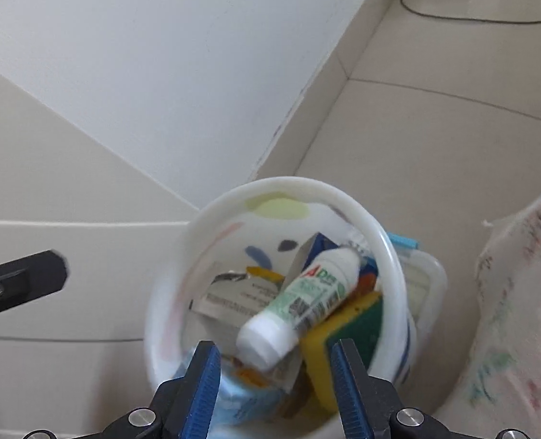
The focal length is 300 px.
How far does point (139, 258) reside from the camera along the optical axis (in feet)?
0.997

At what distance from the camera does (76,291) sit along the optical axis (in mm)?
252

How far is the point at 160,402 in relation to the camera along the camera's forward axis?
0.240 ft

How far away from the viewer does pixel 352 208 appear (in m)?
0.217

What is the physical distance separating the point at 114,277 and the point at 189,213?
0.367 feet

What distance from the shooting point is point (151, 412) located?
0.066m

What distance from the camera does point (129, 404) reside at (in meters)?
0.319

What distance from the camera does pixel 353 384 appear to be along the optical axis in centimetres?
8.0

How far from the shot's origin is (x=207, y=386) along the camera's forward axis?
0.084 meters

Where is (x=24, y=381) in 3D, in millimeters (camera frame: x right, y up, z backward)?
(-259, -157, -210)

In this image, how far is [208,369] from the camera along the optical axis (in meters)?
0.089

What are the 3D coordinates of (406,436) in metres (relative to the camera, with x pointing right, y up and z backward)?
(0.033, -0.052, -0.056)

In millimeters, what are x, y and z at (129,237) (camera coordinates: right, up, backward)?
(-144, -15, -290)
